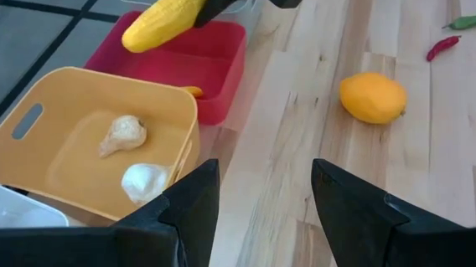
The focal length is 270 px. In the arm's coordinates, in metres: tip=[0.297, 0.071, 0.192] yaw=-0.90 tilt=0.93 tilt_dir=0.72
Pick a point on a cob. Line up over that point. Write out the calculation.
Cob: at (168, 16)
Spot straight below the gripper: (265, 251)
Gap right in the picture ≈ -0.084 m
Gap up in the picture ≈ 0.188 m
Picture right, in the arm's axes = (cos(yaw), sin(yaw)) = (cos(-0.90), sin(-0.90)) = (0.622, -0.783)
Picture up, in the arm's axes = (-sin(yaw), cos(yaw)) = (0.783, 0.622)
Move = gap right × picture right + gap up × picture up = -0.084 × (0.622, -0.783) + 0.188 × (0.783, 0.622) = (0.095, 0.183) m
Target = tip + move = (0.297, 0.071) + (0.095, 0.183) = (0.392, 0.254) m
Distance to move = √(0.095² + 0.183²) = 0.206 m
Lined up to begin with (within 0.02 m)? 0.206 ≥ 0.02, so no
